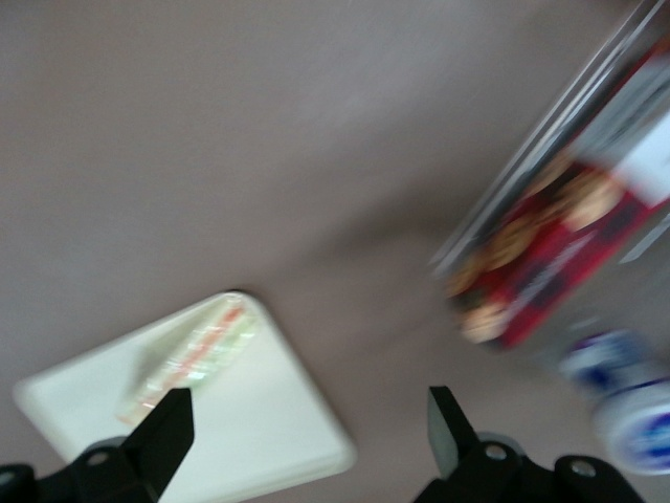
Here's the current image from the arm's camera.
Which object lies further away from the lens, the spot at pixel (366, 311) or the tray at (263, 430)?
=> The tray at (263, 430)
How far back from the spot at pixel (425, 247) is the spot at pixel (370, 484) along the optical axis? No need to be exact.
=> 11 cm
Could you estimate how far the spot at pixel (226, 18) is from the camera? No need to be exact.
=> 35 cm
please estimate depth for the spot at pixel (38, 208)
No need to be exact.
=> 44 cm
How far off is the spot at pixel (38, 208) from the tray at (263, 430)? No need to be exact.
=> 36 cm
Quick one: the spot at pixel (401, 430) nearer the lens than the spot at pixel (22, 411)? Yes or no?
=> Yes
